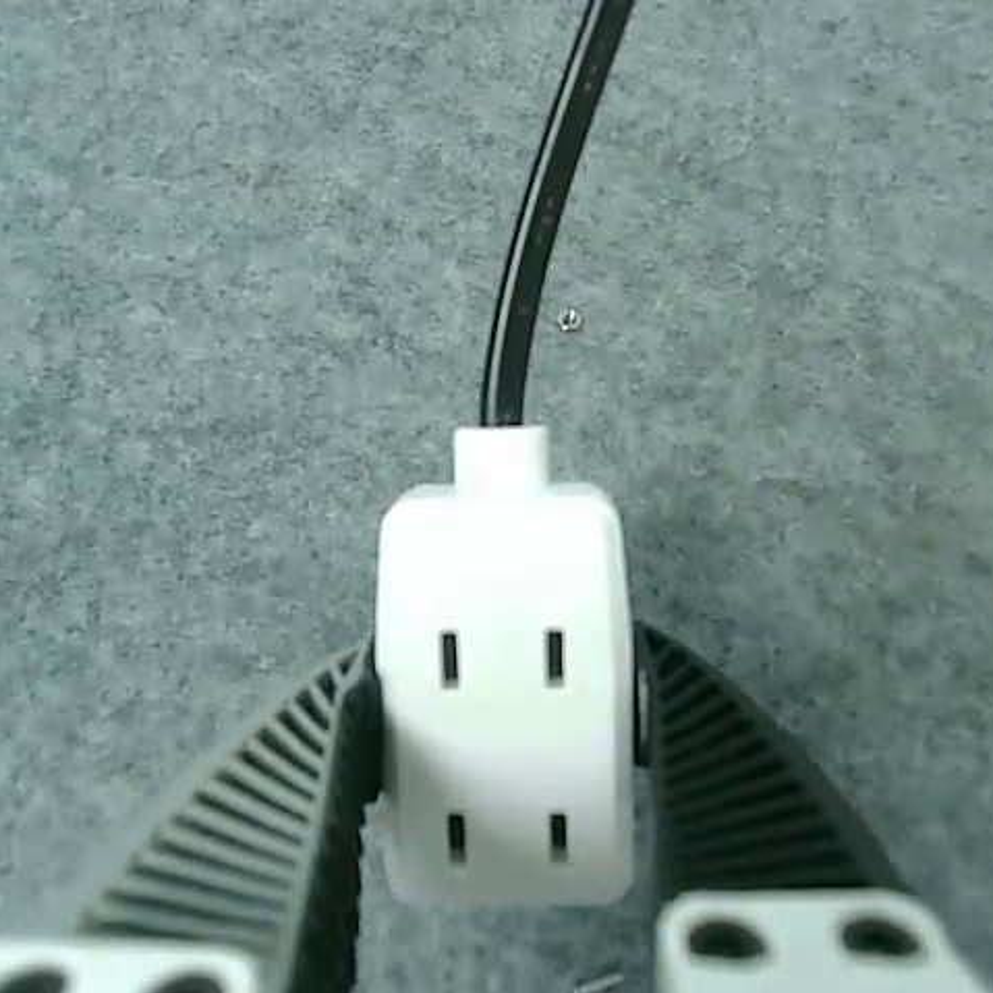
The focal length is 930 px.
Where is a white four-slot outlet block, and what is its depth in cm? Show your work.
Pixel: (500, 583)
Endpoints: (504, 430), (504, 904)
Span in the image = 904 − 430 = 474 px
Actual span ≈ 5.6 cm
Depth = focal length × actual span / span in the image = 930 × 5.6 / 474 = 11.0 cm
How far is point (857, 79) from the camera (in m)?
0.244
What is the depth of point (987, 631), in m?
0.193
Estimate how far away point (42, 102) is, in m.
0.225
